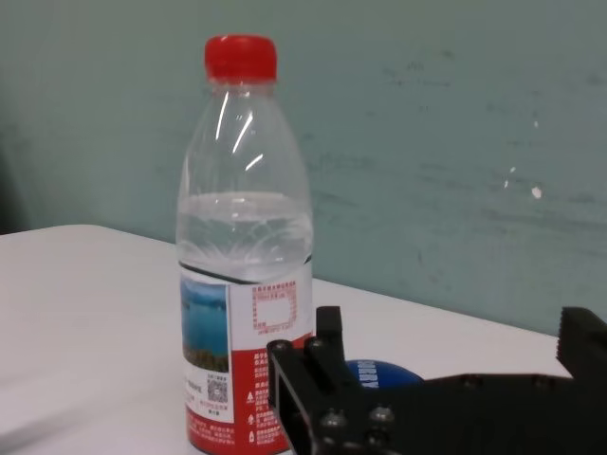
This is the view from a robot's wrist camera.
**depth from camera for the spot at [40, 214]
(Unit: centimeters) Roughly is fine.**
105 centimeters

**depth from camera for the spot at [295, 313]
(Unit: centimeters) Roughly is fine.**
26 centimeters

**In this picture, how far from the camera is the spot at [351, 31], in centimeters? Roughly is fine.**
57 centimeters

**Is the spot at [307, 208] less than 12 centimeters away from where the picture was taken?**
No

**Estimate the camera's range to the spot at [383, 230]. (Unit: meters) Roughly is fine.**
0.59 meters

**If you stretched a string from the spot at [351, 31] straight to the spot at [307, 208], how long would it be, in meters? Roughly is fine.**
0.36 meters

